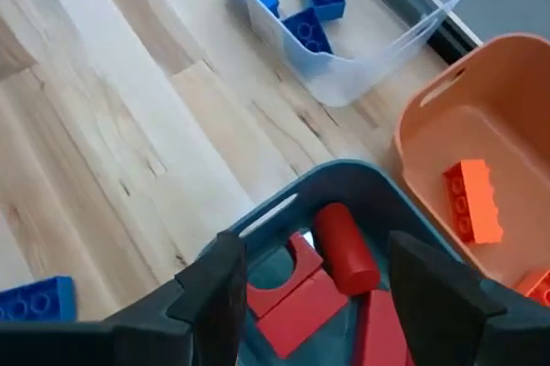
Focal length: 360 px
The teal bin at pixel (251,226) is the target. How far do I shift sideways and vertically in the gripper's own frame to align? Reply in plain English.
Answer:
Aligning the claw with the teal bin at pixel (251,226) in the gripper frame takes 2.9 cm to the left and 4.7 cm down.
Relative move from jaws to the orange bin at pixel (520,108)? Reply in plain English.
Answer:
That's 18.7 cm to the right, 1.4 cm up and 20.5 cm forward.
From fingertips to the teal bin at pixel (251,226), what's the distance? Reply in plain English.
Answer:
12.3 cm, roughly.
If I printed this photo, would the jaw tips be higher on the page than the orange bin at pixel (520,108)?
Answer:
No.
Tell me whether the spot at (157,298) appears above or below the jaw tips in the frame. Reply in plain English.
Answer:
The spot at (157,298) appears below the jaw tips in the frame.
